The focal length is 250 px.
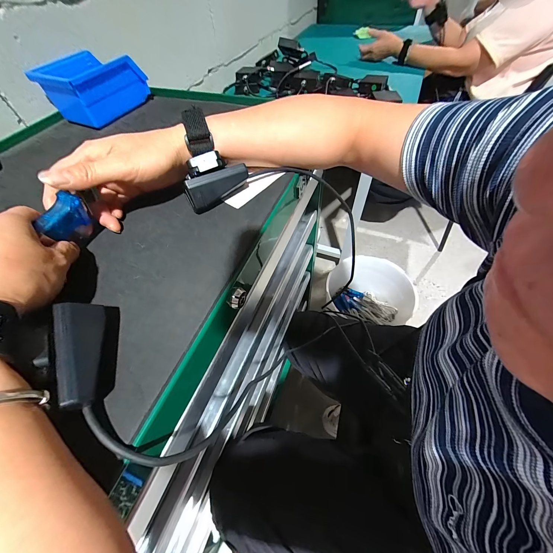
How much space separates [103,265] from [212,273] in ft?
0.38

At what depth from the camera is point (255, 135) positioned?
26.8 centimetres

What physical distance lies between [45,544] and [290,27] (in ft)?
5.66

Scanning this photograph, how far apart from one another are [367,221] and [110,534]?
1.55 m

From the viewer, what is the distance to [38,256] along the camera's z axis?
17.1cm

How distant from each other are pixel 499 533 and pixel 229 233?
28.9 cm

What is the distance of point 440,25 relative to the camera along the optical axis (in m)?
0.93

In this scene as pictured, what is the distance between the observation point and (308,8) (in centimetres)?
134.9

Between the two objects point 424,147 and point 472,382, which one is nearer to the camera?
point 472,382

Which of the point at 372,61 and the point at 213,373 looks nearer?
the point at 213,373

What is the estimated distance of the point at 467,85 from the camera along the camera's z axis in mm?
832

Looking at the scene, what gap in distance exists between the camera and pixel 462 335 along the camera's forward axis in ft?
0.78

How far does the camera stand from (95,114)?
41.5cm

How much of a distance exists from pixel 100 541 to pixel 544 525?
22.8 cm

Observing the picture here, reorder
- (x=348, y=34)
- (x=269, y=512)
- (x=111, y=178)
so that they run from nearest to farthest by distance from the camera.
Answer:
(x=111, y=178), (x=269, y=512), (x=348, y=34)

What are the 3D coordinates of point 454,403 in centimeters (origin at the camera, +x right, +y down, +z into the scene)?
(15.1, 10.8, 20.9)

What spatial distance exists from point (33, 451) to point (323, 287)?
1193 mm

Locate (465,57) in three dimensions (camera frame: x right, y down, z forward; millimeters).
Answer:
(588, -679, 761)

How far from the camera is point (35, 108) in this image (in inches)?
16.64

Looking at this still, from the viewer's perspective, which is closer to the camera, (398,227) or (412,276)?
(412,276)

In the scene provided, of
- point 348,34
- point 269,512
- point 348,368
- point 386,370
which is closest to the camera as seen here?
point 269,512

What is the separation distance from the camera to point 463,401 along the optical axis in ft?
0.67

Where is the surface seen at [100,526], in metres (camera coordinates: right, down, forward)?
(-0.081, 0.115, 0.113)
